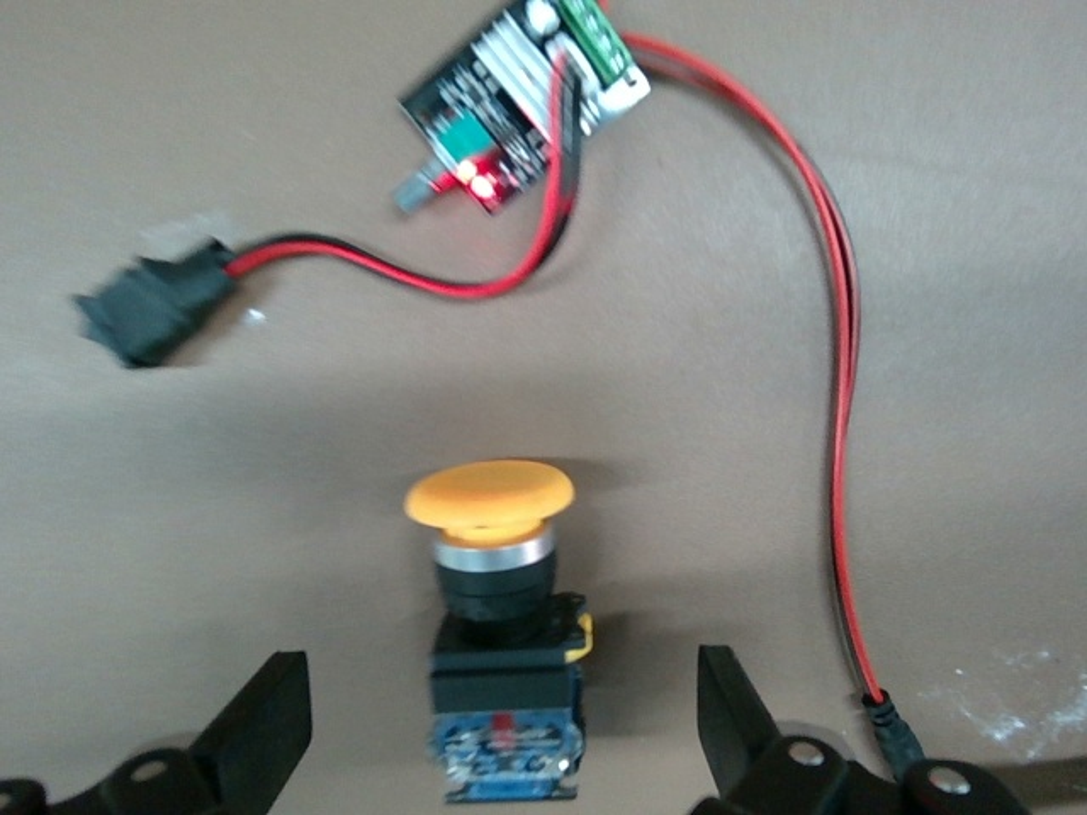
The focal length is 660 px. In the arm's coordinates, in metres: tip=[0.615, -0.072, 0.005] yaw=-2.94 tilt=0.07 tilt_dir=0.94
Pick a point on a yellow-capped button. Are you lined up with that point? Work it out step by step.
Yellow-capped button: pixel (493, 637)
Where the gripper would land: (507, 663)
Error right in the image ≈ -0.002 m
Error up in the image ≈ 0.011 m
Image right, in the arm's axes = (cos(yaw), sin(yaw)) = (cos(-2.94), sin(-2.94)) = (-0.980, -0.200)
Image up, in the arm's axes = (-sin(yaw), cos(yaw)) = (0.200, -0.980)
Move = error right × image right + error up × image up = -0.002 × (-0.980, -0.200) + 0.011 × (0.200, -0.980) = (0.004, -0.010) m
Goal = tip + move = (0.615, -0.072) + (0.004, -0.010) = (0.619, -0.082) m
Distance to move = √(0.004² + (-0.010)²) = 0.011 m
Lined up (within 0.02 m)? 0.011 < 0.02, so yes
